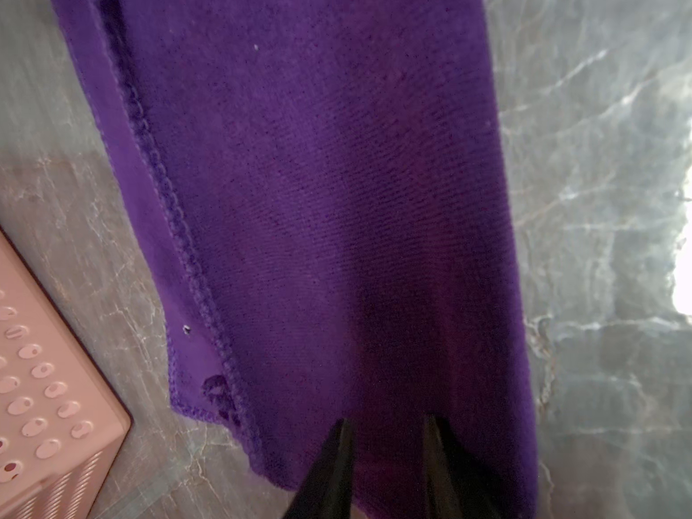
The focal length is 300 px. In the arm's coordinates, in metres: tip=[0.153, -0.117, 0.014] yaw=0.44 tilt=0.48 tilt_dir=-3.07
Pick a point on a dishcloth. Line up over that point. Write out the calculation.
Dishcloth: pixel (325, 204)
Where the gripper would land: (393, 426)
Error right in the image ~ -0.021 m
Error up in the image ~ 0.065 m
Image right, in the arm's axes = (cos(yaw), sin(yaw)) = (cos(0.44), sin(0.44)) = (0.905, 0.426)
Image up, in the arm's axes = (-sin(yaw), cos(yaw)) = (-0.426, 0.905)
Move = error right * image right + error up * image up = -0.021 * (0.905, 0.426) + 0.065 * (-0.426, 0.905) = (-0.047, 0.050) m
New position = tip + move = (0.153, -0.117) + (-0.047, 0.050) = (0.106, -0.067) m
Distance to move = sqrt((-0.047)**2 + 0.050**2) = 0.069 m
Lined up before moving (within 0.02 m)? 0.069 >= 0.02, so no
